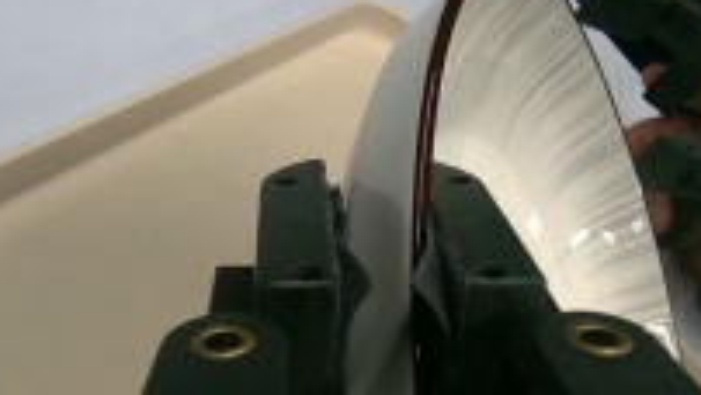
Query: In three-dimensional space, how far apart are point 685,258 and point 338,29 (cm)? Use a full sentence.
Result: Point 685,258 and point 338,29 sit about 24.0 cm from each other.
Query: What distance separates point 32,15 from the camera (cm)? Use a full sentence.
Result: From the viewpoint of this photo, point 32,15 is 23.8 cm away.
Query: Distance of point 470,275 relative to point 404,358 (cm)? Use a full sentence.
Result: As the crow flies, point 404,358 to point 470,275 is 1.3 cm.
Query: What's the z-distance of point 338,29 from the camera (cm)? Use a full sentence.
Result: Point 338,29 lies at roughly 32.6 cm from the camera.
